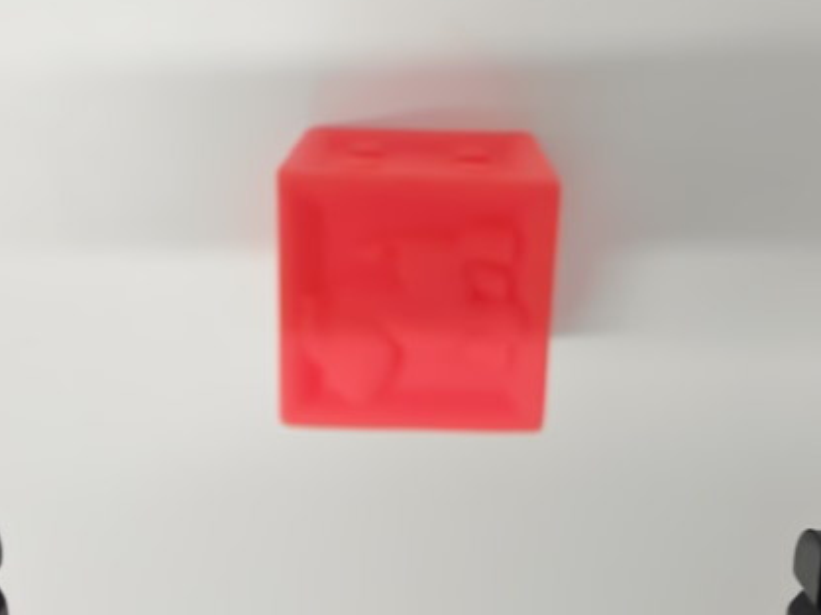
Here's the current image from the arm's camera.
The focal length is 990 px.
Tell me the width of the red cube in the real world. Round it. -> 5 centimeters
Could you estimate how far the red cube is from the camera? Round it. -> 19 centimeters
